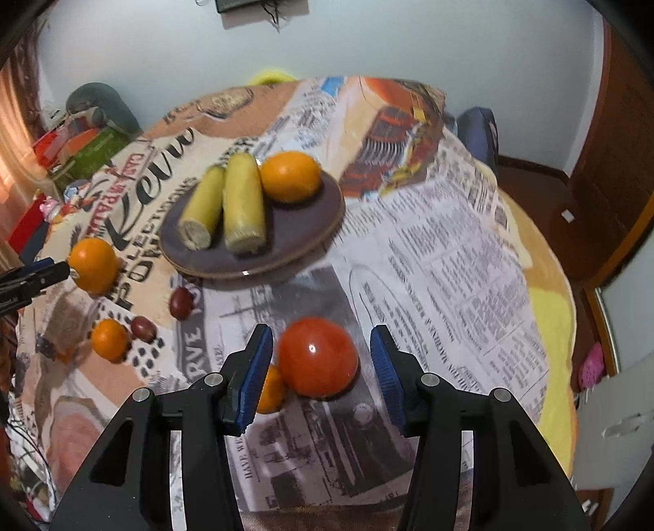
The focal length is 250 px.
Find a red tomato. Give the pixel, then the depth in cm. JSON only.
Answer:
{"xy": [319, 358], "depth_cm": 12.7}

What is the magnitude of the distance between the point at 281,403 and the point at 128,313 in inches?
6.74

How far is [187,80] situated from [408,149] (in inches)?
52.52

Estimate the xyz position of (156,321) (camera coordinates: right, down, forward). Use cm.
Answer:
(-14.2, 4.4, 18.5)

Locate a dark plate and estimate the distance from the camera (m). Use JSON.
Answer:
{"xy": [327, 213], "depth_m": 0.229}

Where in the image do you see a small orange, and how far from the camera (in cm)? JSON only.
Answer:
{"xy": [270, 390], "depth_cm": 13.3}

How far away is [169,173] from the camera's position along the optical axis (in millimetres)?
334

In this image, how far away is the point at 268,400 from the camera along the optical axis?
13.2cm

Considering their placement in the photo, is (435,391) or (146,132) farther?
(146,132)

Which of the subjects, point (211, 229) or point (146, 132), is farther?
point (146, 132)

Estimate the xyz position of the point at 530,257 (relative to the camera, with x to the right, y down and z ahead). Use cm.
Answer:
(22.3, -1.4, 19.7)

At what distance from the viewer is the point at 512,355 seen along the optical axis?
0.444 ft

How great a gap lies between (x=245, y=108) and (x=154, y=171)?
0.771ft

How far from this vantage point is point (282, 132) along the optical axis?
36.4 centimetres

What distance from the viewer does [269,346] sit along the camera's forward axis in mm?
107

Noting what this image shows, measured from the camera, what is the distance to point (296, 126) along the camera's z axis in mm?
363

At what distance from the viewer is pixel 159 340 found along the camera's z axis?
0.568 feet

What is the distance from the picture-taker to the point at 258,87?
1.554ft

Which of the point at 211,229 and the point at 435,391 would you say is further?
the point at 211,229

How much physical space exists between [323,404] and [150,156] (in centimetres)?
50.9
